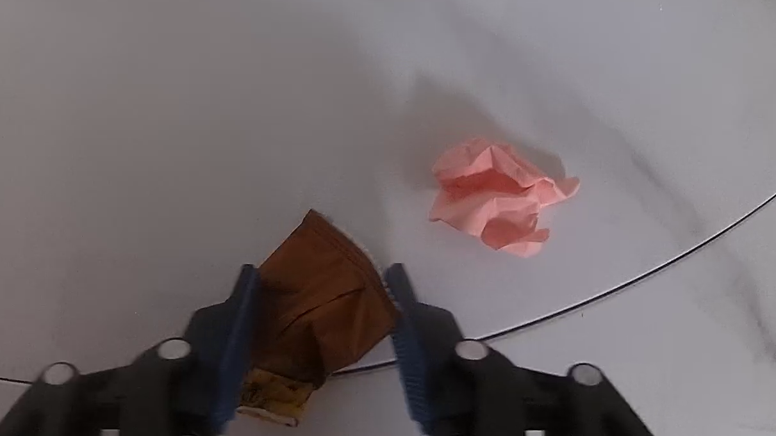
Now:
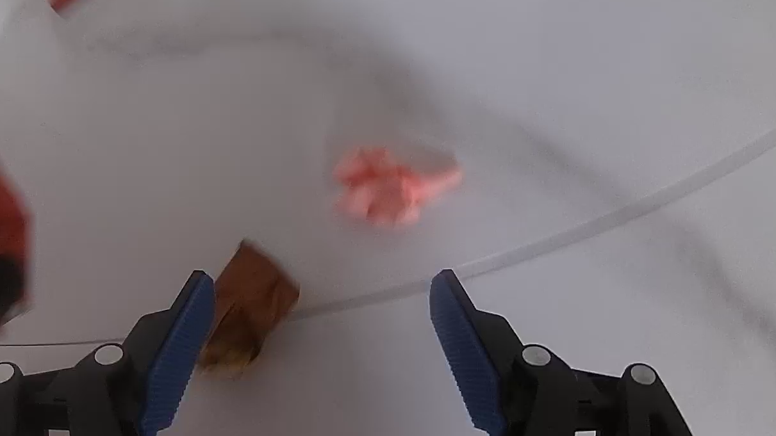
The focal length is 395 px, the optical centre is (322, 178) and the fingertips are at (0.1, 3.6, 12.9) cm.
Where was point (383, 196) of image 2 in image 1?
[521, 212]
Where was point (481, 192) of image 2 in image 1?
[594, 209]
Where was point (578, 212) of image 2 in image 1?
[671, 238]
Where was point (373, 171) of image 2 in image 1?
[498, 176]
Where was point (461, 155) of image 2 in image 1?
[567, 161]
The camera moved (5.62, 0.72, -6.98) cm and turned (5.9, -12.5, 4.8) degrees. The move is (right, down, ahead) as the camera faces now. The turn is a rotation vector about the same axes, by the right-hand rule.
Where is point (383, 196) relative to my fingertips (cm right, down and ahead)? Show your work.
Match in image 1: (521, 212)
Lens distortion: significant, but it mostly cancels in the depth
Without the rotation = (521, 212) rotated by (-5.9, 12.5, -4.8) degrees = (653, 238)
Disparity in x = 653 - 383 = 270 px
Pixels from centre = 653 - 322 = 331 px
Depth = (focal length · move right - pixels from centre · move ahead) / disparity = (395 · 5.62 - 331 · (-6.98)) / 270 = (2219.9 - (-2310.38)) / 270 = 4530.28 / 270 = 16.8 cm
Right of the camera = (x - centre x) · depth / focal length = (383 - 322) · 16.8 / 395 = 2.6 cm
Down from the camera = (y - centre y) · depth / focal length = (196 - 178) · 16.8 / 395 = 0.8 cm
From the fingertips = (right, down, depth) - fingertips = (2.6, 0.8, 16.8) - (0.1, 3.6, 12.9) = (2.5, -2.8, 3.9) cm
Between the fingers? no
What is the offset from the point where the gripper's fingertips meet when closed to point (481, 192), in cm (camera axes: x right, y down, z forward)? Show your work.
Match in image 1: (594, 209)
Lens distortion: too large to triangulate
Estimated depth ≈ 16.5 cm
Right of the camera ≈ 7.0 cm
Down from the camera ≈ 0.6 cm
From the fingertips = (right, down, depth) - fingertips = (7.0, 0.6, 16.5) - (0.1, 3.6, 12.9) = (6.9, -3.0, 3.6) cm
Between the fingers? no
